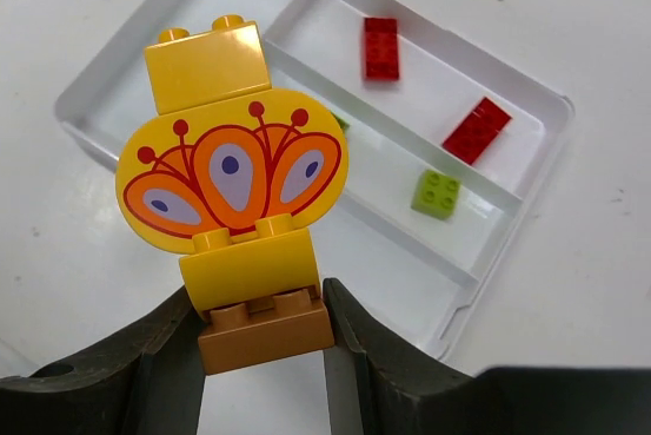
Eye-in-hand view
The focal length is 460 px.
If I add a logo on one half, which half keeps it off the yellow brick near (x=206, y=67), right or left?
right
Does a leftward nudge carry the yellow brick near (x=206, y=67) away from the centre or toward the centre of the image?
away from the centre
